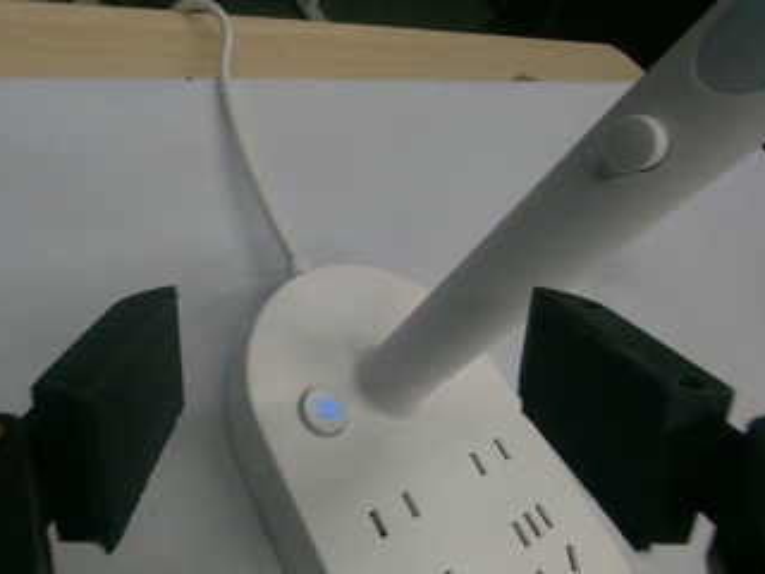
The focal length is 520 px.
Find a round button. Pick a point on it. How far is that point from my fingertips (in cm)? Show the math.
Where the fingertips would meet: at (350, 321), depth ≈ 11.4 cm
Round button: at (321, 405), depth ≈ 16.1 cm
Ahead = object depth - fingertip depth = 16.1 - 11.4 = 4.7 cm
Right of the fingertips ≈ -0.5 cm
Down from the fingertips ≈ 2.9 cm
Distance = √(ahead² + right² + down²) = √(4.7² + (-0.5)² + 2.9²) = 5.5 cm
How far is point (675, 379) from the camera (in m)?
0.067
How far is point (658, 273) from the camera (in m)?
0.337
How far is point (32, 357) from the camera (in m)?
0.172
